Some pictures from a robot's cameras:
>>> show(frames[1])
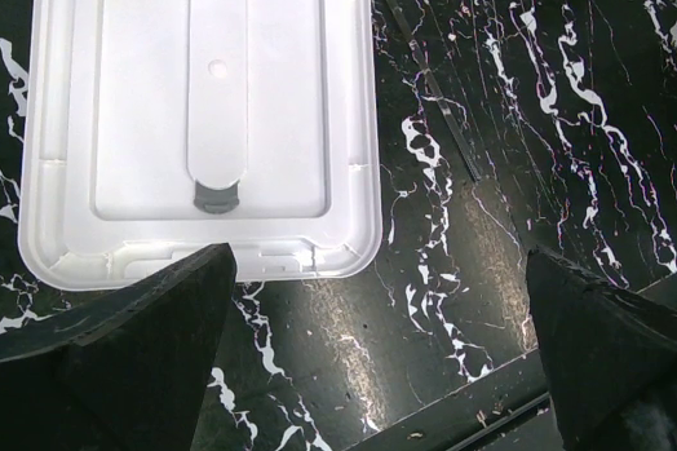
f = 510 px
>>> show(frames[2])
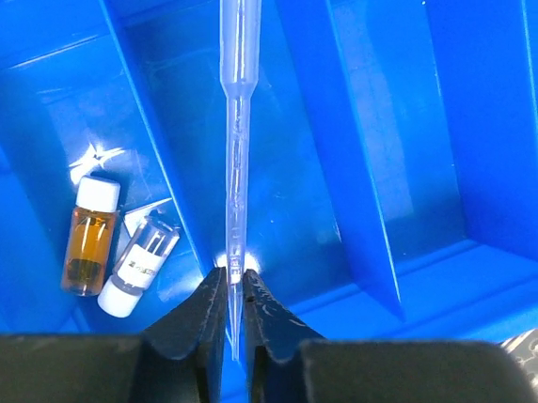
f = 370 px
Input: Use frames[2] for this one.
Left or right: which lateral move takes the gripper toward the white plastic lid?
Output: Left
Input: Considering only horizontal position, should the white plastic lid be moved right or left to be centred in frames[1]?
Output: Right
